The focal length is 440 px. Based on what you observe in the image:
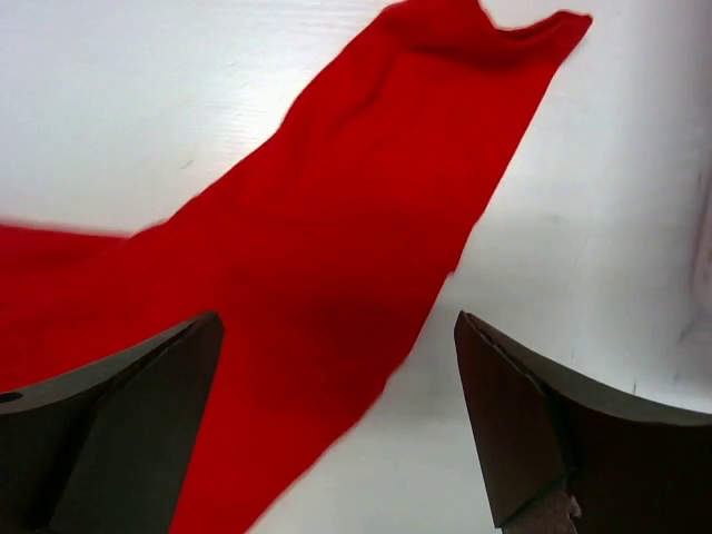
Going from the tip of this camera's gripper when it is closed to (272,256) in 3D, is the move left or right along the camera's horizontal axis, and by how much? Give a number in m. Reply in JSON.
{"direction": "left", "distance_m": 0.040}

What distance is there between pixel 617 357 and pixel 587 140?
11.9cm

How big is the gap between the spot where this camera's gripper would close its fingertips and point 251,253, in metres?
0.11

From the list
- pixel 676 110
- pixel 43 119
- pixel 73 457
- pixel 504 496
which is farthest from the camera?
pixel 43 119

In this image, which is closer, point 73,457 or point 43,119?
point 73,457

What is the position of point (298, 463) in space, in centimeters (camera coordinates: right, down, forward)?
(-3.5, 11.6, 26.4)

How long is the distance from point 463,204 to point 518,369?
0.490ft

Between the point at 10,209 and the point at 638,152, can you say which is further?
the point at 10,209

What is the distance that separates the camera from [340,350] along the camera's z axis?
25.0cm

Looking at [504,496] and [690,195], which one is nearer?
[504,496]

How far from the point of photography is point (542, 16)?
213 millimetres

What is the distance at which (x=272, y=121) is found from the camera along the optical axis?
0.23 metres

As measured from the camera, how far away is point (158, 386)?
10.2 cm

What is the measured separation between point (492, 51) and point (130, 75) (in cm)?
19.0

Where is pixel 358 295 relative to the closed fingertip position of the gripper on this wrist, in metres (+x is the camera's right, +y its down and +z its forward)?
(0.008, -0.005, 0.093)

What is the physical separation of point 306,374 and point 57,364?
15.2 centimetres

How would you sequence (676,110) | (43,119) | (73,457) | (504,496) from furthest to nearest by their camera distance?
(43,119) → (676,110) → (504,496) → (73,457)

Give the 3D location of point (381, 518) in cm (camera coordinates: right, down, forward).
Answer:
(1.5, 15.2, 26.7)

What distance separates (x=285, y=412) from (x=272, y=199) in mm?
125

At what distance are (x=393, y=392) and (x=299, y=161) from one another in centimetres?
14.0

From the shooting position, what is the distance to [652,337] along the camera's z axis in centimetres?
23.6

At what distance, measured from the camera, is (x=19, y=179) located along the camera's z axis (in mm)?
246

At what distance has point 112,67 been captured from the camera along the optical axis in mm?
232

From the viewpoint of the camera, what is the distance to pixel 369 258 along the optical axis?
0.782 feet

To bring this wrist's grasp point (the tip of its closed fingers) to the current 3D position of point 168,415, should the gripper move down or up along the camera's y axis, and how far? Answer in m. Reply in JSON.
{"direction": "down", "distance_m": 0.019}

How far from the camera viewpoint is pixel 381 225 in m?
0.23

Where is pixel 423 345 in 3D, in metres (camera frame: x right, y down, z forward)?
(0.038, 0.040, 0.246)
